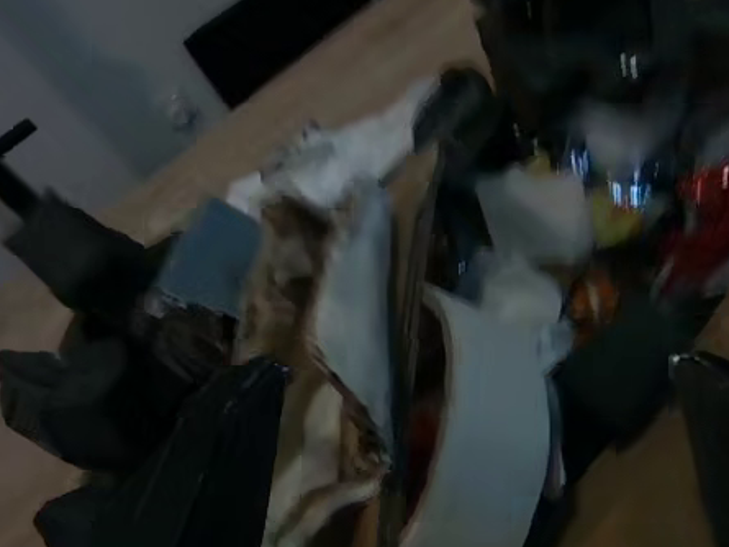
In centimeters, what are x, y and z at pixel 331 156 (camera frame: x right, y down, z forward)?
(-1.3, -4.9, 28.1)

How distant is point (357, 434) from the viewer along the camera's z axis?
0.412ft

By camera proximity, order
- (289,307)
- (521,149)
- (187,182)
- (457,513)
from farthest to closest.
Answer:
(187,182) > (521,149) > (289,307) > (457,513)

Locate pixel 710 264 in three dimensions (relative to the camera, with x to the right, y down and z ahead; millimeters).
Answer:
(96, -3, 178)

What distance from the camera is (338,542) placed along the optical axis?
12.1 cm

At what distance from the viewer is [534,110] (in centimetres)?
22.0

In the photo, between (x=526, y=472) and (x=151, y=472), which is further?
(x=526, y=472)

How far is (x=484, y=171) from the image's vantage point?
0.22 metres

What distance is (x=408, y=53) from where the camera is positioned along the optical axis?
0.51 m

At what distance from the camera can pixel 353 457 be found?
12.5 cm

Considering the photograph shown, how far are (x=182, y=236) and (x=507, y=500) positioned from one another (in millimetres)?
130

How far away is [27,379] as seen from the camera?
0.683ft

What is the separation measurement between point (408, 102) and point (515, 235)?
104 millimetres

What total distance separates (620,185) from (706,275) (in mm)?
46

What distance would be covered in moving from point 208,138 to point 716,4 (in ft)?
1.51

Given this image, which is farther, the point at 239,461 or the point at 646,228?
the point at 646,228

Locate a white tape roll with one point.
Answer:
(480, 467)

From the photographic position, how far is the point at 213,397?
0.297 ft
